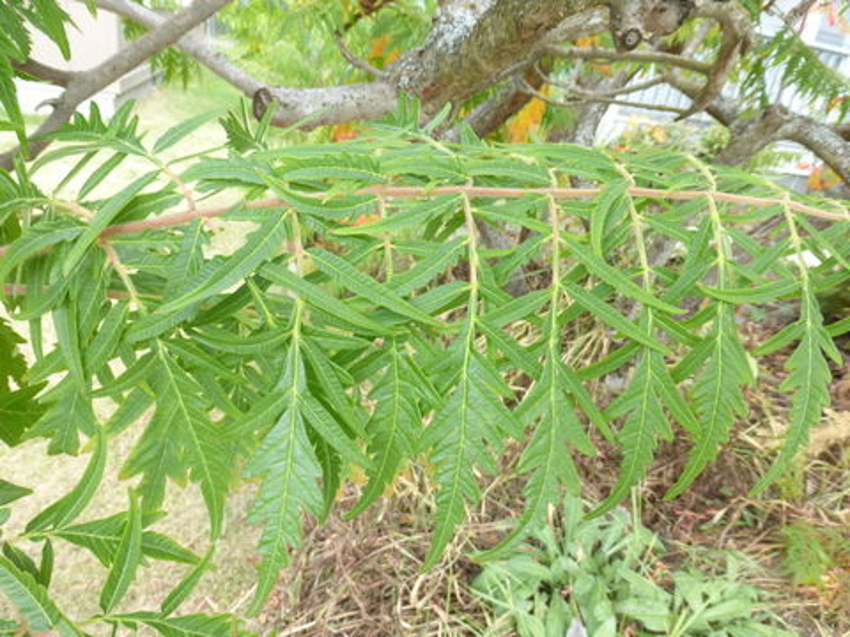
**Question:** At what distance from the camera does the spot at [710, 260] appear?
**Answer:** Its depth is about 321 millimetres.

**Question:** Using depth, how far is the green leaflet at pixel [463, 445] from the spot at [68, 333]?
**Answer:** Roughly 141 millimetres in a straight line.

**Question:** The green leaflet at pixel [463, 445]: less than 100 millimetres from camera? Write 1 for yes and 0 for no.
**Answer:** 0

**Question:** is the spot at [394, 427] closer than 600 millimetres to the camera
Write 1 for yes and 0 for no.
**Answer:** 1

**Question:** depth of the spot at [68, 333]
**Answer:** Depth: 308 millimetres.

